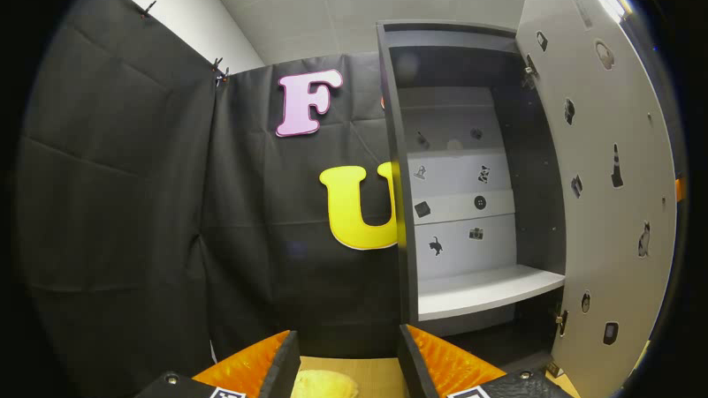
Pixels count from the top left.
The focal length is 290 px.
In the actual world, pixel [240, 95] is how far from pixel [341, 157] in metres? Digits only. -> 0.652
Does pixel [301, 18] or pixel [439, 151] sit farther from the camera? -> pixel [301, 18]
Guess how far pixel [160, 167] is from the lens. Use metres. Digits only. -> 0.893
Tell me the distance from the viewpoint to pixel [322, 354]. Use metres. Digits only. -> 0.862
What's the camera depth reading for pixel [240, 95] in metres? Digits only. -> 1.175
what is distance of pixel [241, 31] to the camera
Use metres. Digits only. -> 2.311
